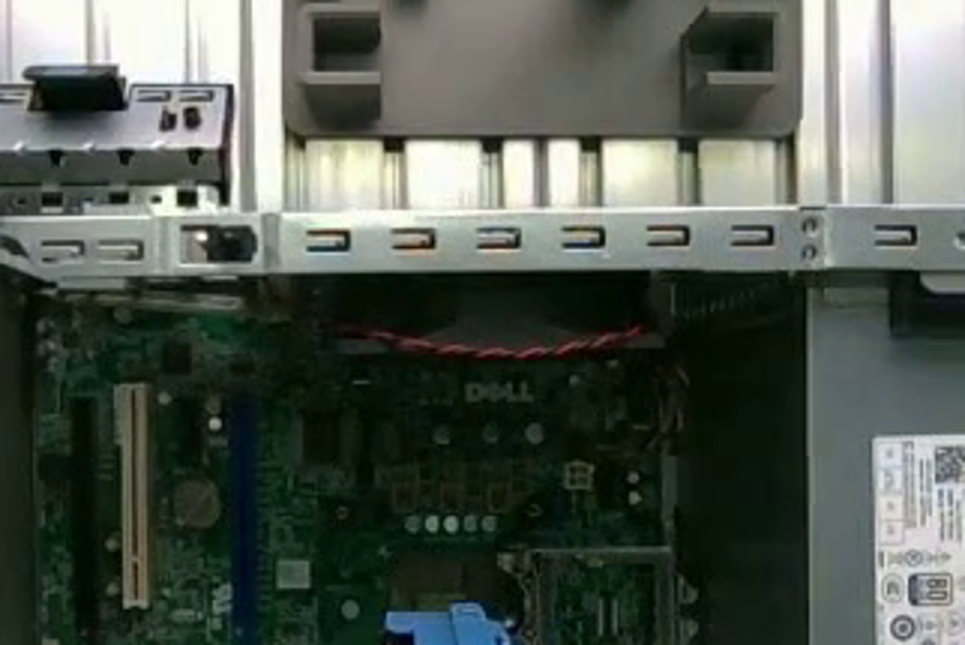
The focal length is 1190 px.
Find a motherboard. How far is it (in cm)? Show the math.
Location: (265, 481)
Edges: (41, 607), (682, 601)
Size in pixels = √((682 − 41)² + (607 − 601)²) = 641 px
True size ≈ 24.6 cm
Depth = focal length × true size / size in pixels = 1190 × 24.6 / 641 = 45.7 cm
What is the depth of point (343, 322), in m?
0.333
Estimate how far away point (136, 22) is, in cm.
48.0
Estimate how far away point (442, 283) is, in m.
0.319
